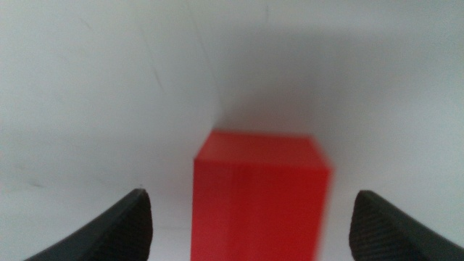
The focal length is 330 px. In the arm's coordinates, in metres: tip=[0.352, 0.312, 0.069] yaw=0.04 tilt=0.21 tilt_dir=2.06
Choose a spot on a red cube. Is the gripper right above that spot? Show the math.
Red cube: at (258, 195)
Spot straight below the gripper: (251, 201)
Offset right in the image ≈ 0.002 m
Offset up in the image ≈ 0.003 m
Image right, in the arm's axes = (cos(yaw), sin(yaw)) = (cos(0.04), sin(0.04)) = (0.999, 0.040)
Image up, in the arm's axes = (-sin(yaw), cos(yaw)) = (-0.040, 0.999)
Move = offset right × image right + offset up × image up = 0.002 × (0.999, 0.040) + 0.003 × (-0.040, 0.999) = (0.002, 0.003) m
New position = tip + move = (0.352, 0.312) + (0.002, 0.003) = (0.354, 0.315) m
Length of the move = √(0.002² + 0.003²) = 0.004 m
Lined up (within 0.02 m)? 0.004 < 0.02, so yes
